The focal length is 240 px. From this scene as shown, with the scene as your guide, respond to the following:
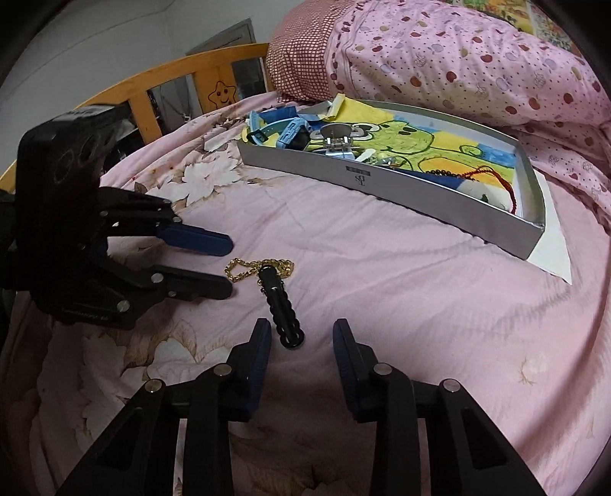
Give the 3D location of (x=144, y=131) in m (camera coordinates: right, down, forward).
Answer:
(-0.365, -0.310, 0.387)

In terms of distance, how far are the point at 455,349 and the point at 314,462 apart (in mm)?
89

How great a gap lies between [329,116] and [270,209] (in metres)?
0.27

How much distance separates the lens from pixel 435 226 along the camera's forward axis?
0.519 ft

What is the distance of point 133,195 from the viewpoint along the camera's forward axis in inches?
6.21

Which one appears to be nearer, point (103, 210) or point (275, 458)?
point (275, 458)

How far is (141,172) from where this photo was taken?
32.0 cm

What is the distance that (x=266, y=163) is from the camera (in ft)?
0.84

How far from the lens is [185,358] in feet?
0.40

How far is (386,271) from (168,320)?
0.15m

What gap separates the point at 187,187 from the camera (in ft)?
0.88

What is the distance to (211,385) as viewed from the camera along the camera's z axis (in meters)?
0.07

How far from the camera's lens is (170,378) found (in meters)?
0.11

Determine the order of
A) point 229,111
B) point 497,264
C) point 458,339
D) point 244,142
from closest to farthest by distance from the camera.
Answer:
point 458,339 < point 497,264 < point 244,142 < point 229,111

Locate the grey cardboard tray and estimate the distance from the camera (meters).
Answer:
[401,191], 0.169 meters

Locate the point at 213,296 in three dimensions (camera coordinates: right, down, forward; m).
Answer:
(-0.057, 0.020, 0.143)

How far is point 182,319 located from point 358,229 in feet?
0.46

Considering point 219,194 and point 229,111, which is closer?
point 219,194
